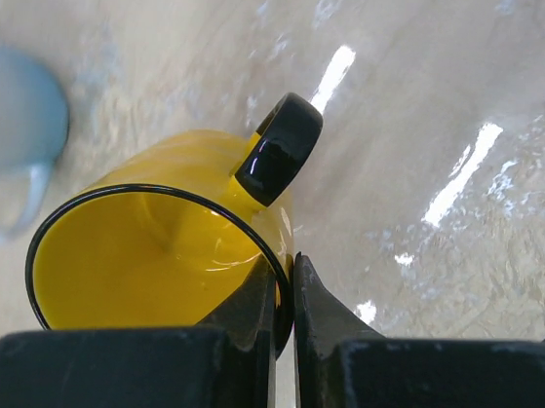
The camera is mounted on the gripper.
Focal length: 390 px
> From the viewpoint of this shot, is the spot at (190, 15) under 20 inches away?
Yep.
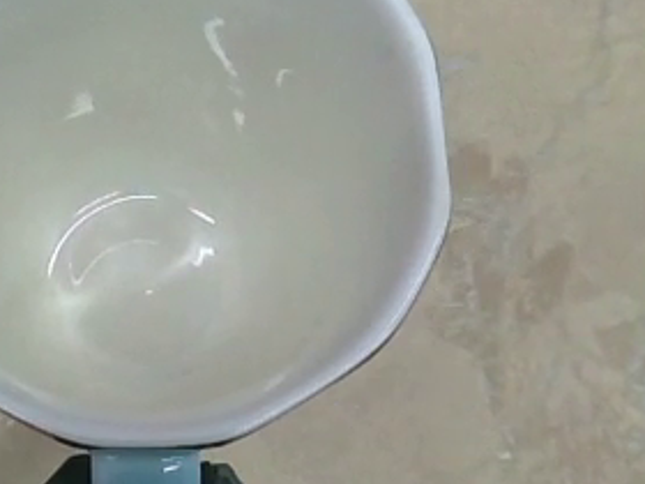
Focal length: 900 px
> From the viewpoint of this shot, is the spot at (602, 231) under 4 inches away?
Nope.
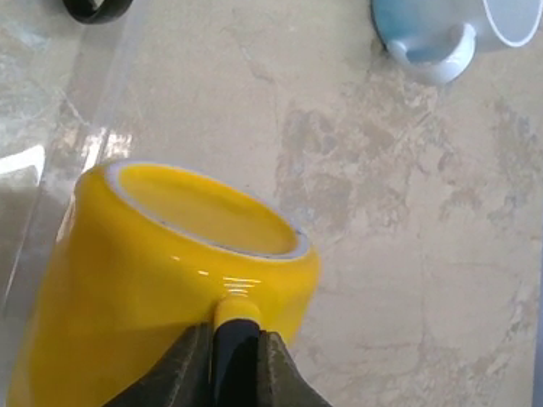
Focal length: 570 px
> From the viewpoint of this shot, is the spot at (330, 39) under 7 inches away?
Nope.
